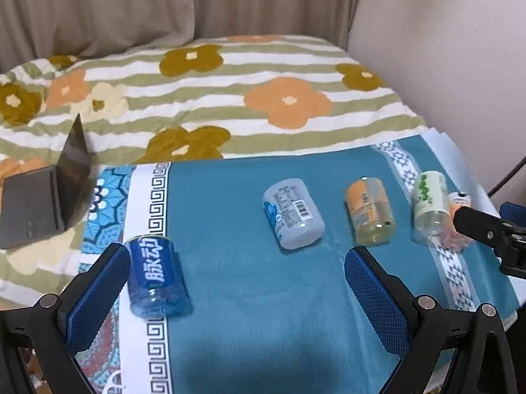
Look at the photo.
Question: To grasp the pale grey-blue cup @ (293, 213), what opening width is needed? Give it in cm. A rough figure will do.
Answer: around 6 centimetres

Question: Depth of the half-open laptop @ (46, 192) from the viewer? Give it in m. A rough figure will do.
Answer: around 0.61 metres

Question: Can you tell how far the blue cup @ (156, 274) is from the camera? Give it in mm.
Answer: around 250 millimetres

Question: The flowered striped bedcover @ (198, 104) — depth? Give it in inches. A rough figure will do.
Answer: around 33 inches

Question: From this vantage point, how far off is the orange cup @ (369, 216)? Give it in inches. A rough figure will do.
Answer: around 12 inches

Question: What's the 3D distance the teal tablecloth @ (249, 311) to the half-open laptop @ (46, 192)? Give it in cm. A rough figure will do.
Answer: around 68 centimetres

